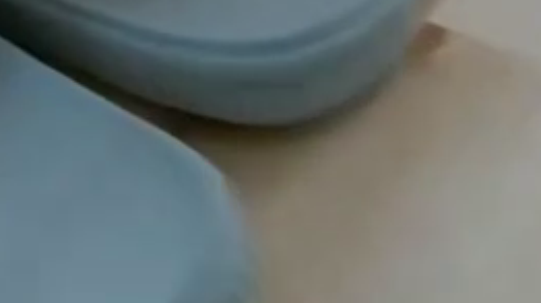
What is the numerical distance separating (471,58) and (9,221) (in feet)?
0.468

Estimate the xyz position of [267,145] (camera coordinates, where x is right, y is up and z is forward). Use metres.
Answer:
(-0.001, 0.001, 0.185)

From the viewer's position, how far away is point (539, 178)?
0.570 feet

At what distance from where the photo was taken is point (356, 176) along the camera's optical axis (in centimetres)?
17.7

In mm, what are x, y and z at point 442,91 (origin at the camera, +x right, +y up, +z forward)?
(50, 17, 198)

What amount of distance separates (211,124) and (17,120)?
0.189 feet

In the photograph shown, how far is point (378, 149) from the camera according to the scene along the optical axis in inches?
7.20

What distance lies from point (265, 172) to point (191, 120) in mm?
29

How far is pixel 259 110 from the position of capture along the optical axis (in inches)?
6.56

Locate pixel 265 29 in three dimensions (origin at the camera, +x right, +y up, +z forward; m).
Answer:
(-0.001, 0.028, 0.164)

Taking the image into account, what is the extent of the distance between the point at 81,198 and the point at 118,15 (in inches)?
2.23

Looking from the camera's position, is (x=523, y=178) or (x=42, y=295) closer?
(x=42, y=295)

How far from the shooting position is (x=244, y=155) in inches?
7.20

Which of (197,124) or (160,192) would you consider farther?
(197,124)

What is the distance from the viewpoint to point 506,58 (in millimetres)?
207

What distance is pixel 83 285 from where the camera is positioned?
119 mm

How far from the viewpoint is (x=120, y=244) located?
12.4 centimetres

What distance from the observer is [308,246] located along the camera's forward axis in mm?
161

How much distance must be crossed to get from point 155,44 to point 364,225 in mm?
67

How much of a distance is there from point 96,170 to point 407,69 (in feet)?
0.349
